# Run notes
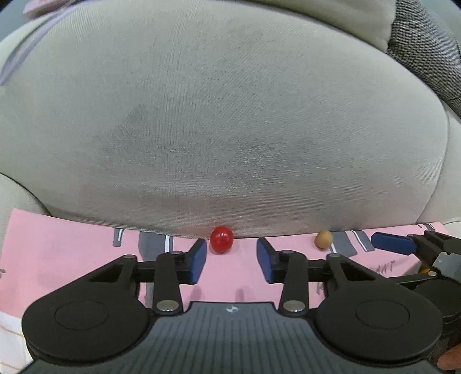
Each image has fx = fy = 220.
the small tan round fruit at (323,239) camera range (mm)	261
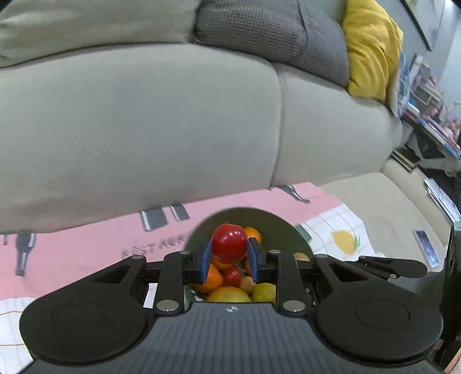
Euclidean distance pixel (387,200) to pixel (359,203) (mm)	167
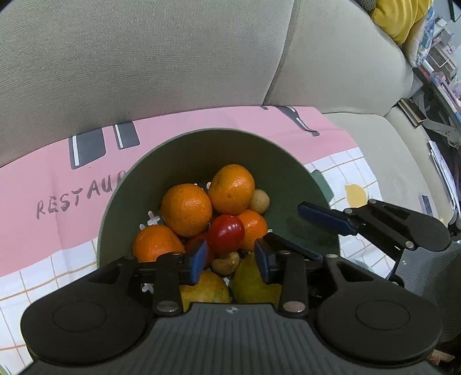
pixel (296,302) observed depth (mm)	61
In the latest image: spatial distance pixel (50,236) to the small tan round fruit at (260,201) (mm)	194
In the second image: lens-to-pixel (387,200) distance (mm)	586
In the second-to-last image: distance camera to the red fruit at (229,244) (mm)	129
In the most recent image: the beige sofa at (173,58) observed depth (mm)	192
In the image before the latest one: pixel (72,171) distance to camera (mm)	254
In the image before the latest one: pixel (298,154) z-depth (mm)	479
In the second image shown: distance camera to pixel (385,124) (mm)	666
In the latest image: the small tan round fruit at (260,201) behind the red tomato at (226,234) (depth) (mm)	37
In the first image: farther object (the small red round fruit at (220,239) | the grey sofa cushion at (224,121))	small red round fruit
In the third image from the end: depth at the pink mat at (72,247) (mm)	184
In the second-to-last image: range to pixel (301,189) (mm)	493
